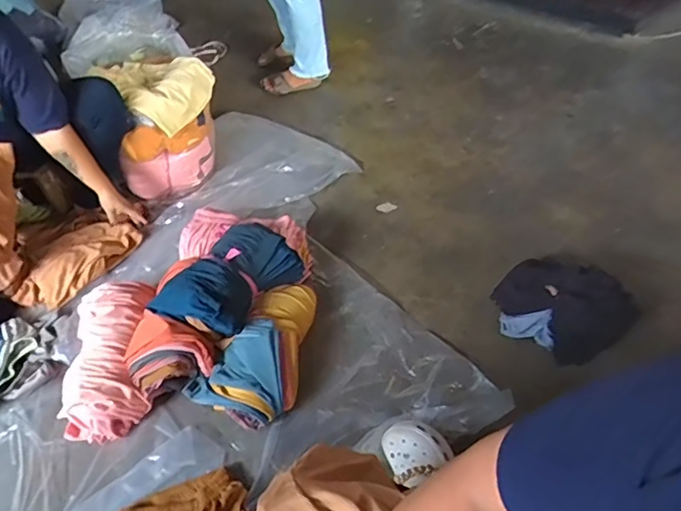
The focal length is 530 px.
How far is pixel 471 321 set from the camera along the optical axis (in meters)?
1.26

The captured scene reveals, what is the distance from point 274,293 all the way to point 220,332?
0.17 meters

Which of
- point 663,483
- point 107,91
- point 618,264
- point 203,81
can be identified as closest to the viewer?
point 663,483

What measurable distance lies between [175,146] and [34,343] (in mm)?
667

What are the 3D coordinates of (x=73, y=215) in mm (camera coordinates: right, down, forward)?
(-820, -123, 1636)

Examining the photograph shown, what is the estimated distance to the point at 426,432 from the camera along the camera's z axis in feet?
3.27

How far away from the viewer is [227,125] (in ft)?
5.99

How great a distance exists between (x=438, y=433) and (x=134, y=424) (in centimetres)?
63.6

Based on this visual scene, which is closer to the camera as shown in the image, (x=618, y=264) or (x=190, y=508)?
(x=190, y=508)

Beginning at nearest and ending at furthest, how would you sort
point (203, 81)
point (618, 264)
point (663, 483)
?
point (663, 483) < point (618, 264) < point (203, 81)

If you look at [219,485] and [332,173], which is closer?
[219,485]

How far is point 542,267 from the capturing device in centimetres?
123.2

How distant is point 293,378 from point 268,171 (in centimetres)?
77.2

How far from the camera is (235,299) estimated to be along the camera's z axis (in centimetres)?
115.6

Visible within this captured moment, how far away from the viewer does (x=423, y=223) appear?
159.8 centimetres

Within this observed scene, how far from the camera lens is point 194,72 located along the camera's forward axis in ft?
5.17

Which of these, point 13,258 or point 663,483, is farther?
point 13,258

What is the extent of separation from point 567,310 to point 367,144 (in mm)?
784

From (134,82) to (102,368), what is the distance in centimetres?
88.0

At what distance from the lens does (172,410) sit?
1160 millimetres

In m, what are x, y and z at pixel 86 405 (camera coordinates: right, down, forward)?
(-0.519, 0.305, 1.087)

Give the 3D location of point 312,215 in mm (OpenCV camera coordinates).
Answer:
(-80, -113, 1505)

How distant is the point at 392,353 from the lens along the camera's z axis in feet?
3.92
